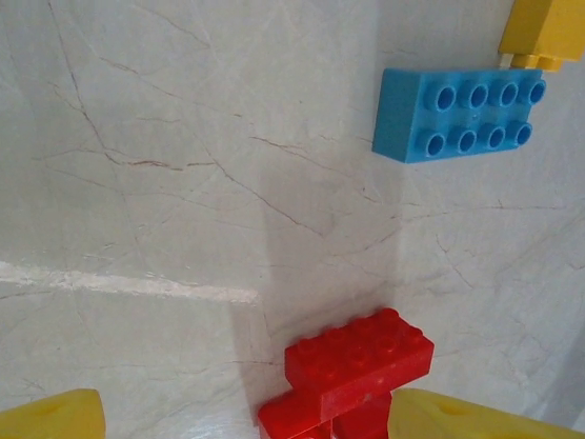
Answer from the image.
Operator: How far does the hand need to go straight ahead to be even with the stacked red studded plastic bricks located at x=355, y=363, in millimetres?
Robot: That'd be 74 millimetres.
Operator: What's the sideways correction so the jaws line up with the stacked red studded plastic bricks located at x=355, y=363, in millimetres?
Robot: I'd say 49 millimetres to the right.
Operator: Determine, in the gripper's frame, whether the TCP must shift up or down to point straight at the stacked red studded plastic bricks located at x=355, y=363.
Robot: It's down in the gripper's frame.
